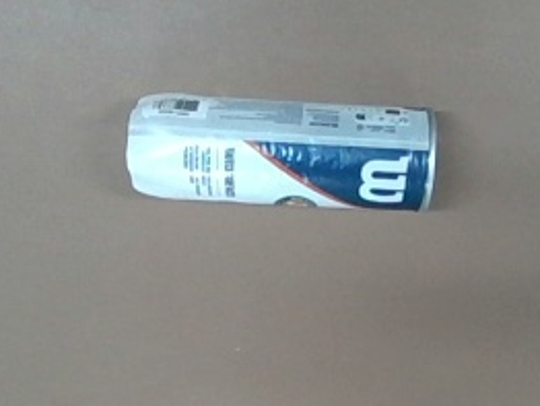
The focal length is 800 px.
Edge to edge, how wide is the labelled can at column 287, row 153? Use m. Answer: 0.072 m
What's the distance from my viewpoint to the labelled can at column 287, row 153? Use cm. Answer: 54.5 cm
